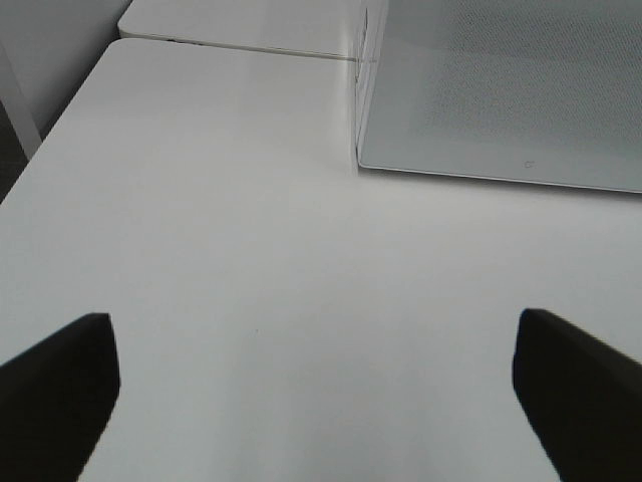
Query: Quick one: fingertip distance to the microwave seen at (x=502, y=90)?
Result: 370 mm
